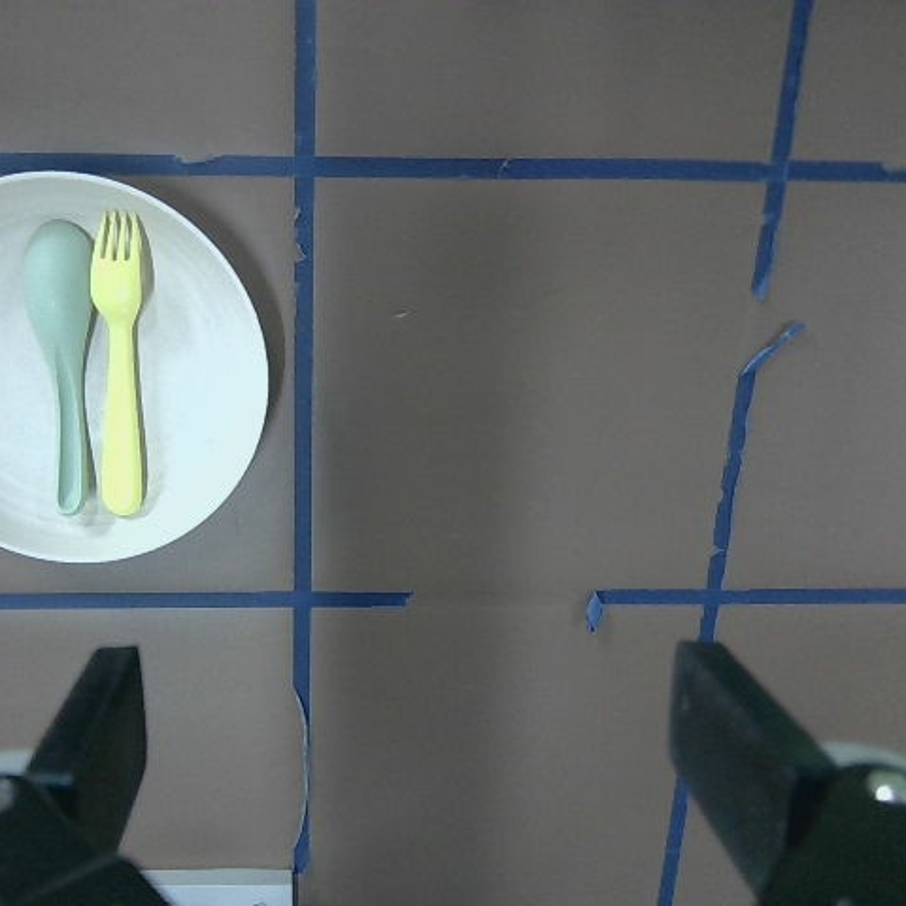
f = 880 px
Say the move that gets the fingers lined up with the fork at (121, 378). (Unit: inches)

5.2 inches left; 0.5 inches up

After going 5 inches forward, am I still short of the fork at (121, 378)? (Y/N)

Y

